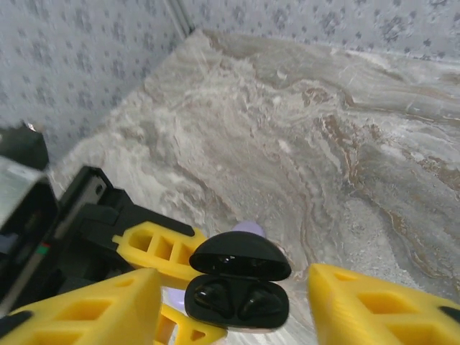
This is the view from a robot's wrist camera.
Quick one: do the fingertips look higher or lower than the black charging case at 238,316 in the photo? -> In the photo, the fingertips appear higher than the black charging case at 238,316.
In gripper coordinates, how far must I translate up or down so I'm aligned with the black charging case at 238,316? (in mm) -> It's 37 millimeters down in the gripper's frame.
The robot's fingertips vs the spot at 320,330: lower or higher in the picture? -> In the picture, the robot's fingertips appear higher than the spot at 320,330.
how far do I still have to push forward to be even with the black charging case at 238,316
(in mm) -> Looks like 14 millimeters.
